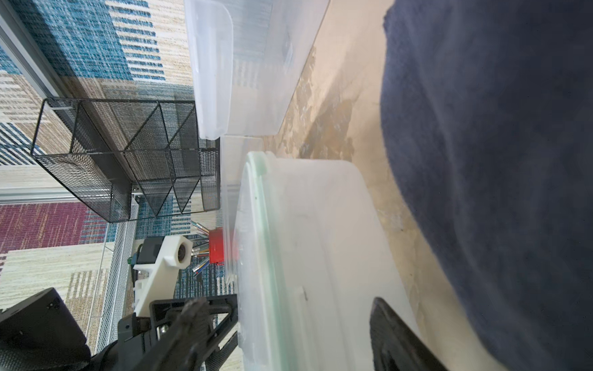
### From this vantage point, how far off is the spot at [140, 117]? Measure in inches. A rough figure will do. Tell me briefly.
The spot at [140, 117] appears at a camera distance of 20 inches.

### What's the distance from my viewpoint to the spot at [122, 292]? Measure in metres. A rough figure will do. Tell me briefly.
From where the picture was taken, the spot at [122, 292] is about 0.65 metres away.

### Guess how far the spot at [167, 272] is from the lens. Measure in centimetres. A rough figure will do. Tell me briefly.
The depth of the spot at [167, 272] is 26 centimetres.

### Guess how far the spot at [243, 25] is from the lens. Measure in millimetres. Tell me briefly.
The depth of the spot at [243, 25] is 180 millimetres.

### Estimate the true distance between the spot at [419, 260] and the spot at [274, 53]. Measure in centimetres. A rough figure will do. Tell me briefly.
The Euclidean distance from the spot at [419, 260] to the spot at [274, 53] measures 20 centimetres.

